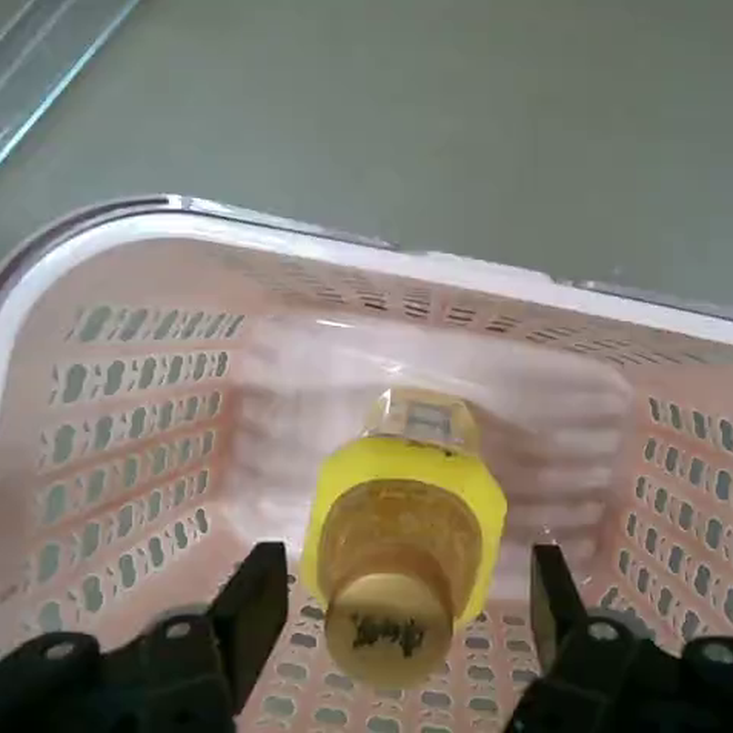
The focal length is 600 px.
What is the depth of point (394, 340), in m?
0.344
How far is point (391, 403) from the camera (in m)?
0.332
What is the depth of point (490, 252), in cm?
34.7
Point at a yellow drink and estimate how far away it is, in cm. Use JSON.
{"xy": [401, 541], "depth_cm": 14.9}
